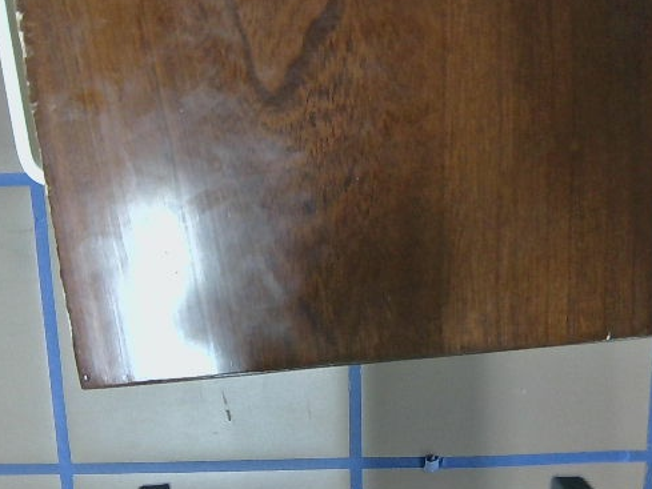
> Range to the spot at pixel (312, 47)? Reply in plain English.
Maybe 25.4cm.
> I'd like to know the distance between the spot at pixel (0, 423) and the spot at pixel (66, 220). Reply in plain English.
My estimate is 32.2cm.
> The spot at pixel (398, 165) is how far from the camera? Reply in plain English.
Close to 26.1cm.
> What is the distance between the camera and the spot at pixel (266, 185)? Reply in plain English.
Close to 26.2cm.
> From the camera, how far is the spot at pixel (12, 228)? Reply in plain English.
About 47.3cm from the camera.
